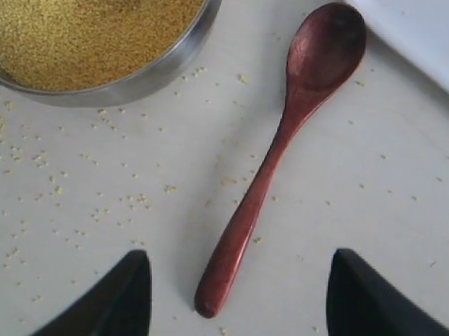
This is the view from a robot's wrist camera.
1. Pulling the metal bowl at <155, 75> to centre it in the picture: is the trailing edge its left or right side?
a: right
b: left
b
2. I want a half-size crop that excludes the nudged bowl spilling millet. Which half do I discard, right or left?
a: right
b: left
b
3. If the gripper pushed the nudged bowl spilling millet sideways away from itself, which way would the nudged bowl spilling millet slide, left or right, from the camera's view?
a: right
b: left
b
